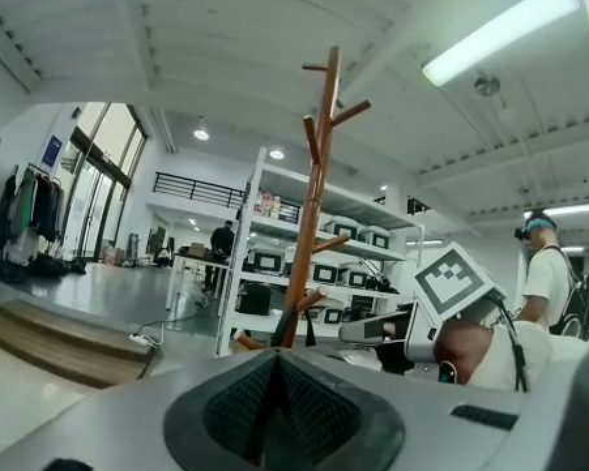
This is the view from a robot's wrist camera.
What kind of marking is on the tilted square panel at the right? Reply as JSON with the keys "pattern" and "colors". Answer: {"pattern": "blocky square marker", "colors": ["black", "white"]}
the spot at pixel column 338, row 324 vs the rack near column 312, row 213, which is further away Answer: The spot at pixel column 338, row 324
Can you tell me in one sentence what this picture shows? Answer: A wide-angle view of a bright indoor workspace shows a wooden coat stand in front of white shelves holding bins, with clothes hanging at the left and a person wearing a headset at the right.
If you measured straight from the spot at pixel column 338, row 324 to the rack near column 312, row 213 with a ruler, what would you get? Answer: 1.8 meters
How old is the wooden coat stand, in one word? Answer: Unknown
How much more distant from the viewpoint is the spot at pixel column 395, row 239 than the spot at pixel column 278, row 73? Answer: 0.8 meters
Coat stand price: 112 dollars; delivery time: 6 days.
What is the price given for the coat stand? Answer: The coat stand is priced at 112 dollars.
